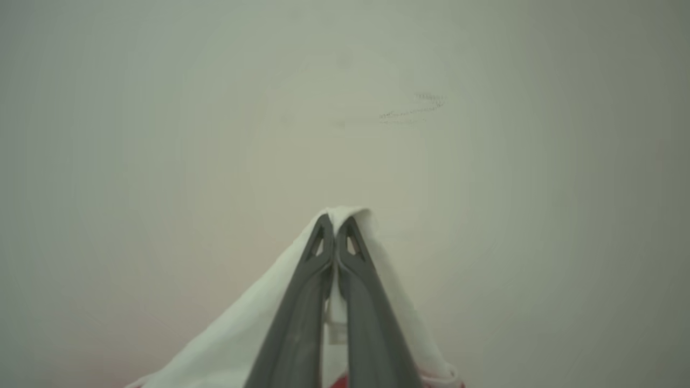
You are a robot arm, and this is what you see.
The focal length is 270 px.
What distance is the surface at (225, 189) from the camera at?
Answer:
It's about 278 mm away.
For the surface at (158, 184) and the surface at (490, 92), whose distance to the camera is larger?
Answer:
My answer is the surface at (158, 184).
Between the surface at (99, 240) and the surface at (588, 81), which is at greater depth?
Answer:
The surface at (99, 240) is deeper.
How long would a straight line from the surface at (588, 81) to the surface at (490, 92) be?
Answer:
~96 mm
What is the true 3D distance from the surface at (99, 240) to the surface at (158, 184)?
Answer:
They're about 126 mm apart.
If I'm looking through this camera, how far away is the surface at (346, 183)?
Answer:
It's roughly 258 mm from the lens.
